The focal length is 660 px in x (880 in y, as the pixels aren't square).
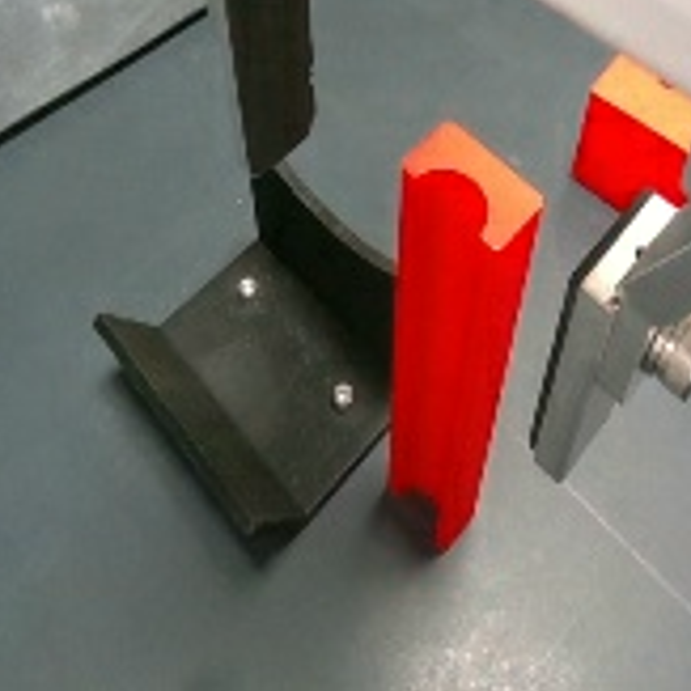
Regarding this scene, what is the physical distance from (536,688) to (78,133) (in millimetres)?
374

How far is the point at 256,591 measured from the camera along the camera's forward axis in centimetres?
29.5

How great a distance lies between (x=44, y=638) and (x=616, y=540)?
261 millimetres

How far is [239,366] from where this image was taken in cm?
34.5

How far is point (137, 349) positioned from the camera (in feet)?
1.05

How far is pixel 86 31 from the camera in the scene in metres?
0.46

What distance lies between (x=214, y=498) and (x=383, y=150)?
0.21 meters

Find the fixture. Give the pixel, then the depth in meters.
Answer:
(235, 392), 0.337 meters

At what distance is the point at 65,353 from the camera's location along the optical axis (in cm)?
36.0

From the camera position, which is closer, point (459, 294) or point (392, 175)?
point (459, 294)

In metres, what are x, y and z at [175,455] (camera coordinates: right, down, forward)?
(-0.083, 0.041, 0.329)

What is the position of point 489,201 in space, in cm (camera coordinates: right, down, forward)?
(4.2, -3.1, 19.2)

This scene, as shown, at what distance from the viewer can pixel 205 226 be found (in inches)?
15.84

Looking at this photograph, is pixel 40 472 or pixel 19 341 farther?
pixel 19 341

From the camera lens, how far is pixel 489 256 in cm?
18.6

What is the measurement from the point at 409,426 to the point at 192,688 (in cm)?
12.4

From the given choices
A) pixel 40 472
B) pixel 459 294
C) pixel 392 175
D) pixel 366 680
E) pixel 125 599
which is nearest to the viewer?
pixel 459 294

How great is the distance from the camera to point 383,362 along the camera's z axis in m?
0.34
